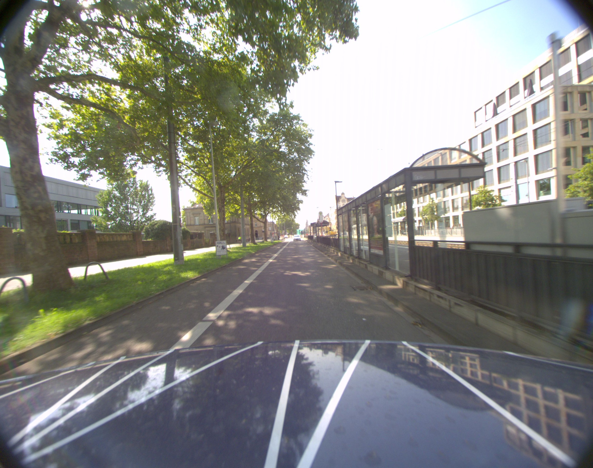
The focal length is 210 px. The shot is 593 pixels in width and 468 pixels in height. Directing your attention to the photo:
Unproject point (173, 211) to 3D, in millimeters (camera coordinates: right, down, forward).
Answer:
(-6988, -1402, 11681)

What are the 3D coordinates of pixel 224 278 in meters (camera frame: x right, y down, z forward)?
(-2.86, 1.64, 8.14)

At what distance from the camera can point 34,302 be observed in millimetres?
5136

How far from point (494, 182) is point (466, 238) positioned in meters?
48.2

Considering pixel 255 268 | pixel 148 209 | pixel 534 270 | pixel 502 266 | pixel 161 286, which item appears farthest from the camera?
pixel 148 209

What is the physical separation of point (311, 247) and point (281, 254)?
8.55 meters

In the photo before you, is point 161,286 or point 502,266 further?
point 161,286

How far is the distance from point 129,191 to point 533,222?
44.1 m

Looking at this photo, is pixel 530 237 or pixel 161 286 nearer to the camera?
pixel 530 237

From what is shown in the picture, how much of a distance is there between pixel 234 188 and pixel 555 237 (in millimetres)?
22880

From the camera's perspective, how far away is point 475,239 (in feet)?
9.79

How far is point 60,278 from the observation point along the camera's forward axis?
5.72 meters

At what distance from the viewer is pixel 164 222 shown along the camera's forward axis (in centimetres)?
2460

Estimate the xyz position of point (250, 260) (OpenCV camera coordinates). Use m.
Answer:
(-3.11, 1.61, 13.68)

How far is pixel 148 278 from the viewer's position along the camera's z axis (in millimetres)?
8221

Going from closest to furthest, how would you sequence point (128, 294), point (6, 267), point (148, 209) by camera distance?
point (128, 294), point (6, 267), point (148, 209)

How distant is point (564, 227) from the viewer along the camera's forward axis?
2.02m

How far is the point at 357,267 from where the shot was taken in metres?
8.60

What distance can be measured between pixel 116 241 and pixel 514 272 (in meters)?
24.2

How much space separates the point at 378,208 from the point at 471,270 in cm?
365

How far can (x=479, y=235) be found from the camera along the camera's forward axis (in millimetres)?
2945

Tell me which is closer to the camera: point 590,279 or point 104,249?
point 590,279

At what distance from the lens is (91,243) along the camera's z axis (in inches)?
621
